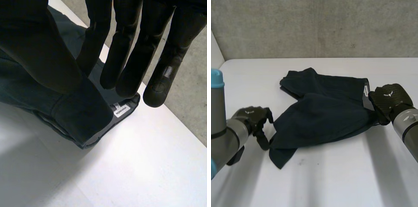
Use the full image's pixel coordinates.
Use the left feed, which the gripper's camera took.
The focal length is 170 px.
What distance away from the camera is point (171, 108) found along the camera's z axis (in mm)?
667

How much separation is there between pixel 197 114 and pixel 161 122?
0.595ft

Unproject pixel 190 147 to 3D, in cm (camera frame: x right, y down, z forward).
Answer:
(29.0, 14.6, 56.5)

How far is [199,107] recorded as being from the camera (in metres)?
0.62

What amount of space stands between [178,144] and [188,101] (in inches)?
7.56

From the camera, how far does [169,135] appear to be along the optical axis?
529 mm

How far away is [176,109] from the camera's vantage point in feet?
2.17

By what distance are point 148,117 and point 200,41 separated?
1.054 feet

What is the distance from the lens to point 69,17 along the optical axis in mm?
671

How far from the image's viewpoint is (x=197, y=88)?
60.9 cm

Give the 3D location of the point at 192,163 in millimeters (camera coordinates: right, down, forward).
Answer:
(262, 176, 501)

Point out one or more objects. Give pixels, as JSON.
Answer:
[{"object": "small white label", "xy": [121, 111]}]

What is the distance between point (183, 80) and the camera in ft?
2.04

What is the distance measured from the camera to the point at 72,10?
748 mm

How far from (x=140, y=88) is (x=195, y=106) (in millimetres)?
216
